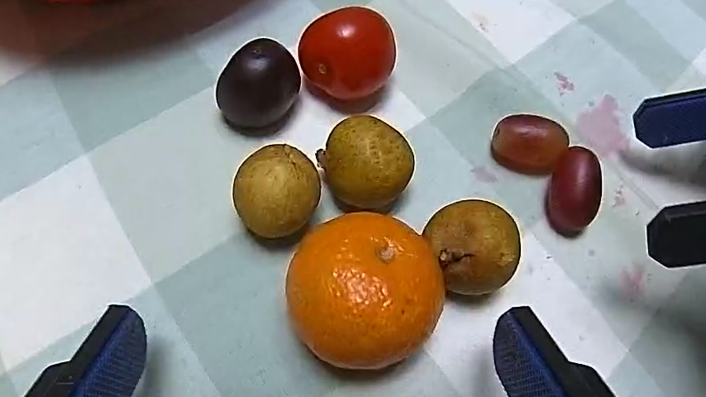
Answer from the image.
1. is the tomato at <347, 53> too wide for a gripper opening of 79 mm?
No.
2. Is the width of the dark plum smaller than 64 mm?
Yes.
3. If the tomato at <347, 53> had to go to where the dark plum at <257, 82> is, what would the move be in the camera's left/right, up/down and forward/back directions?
28 mm to the left, 10 mm down and 5 mm back.
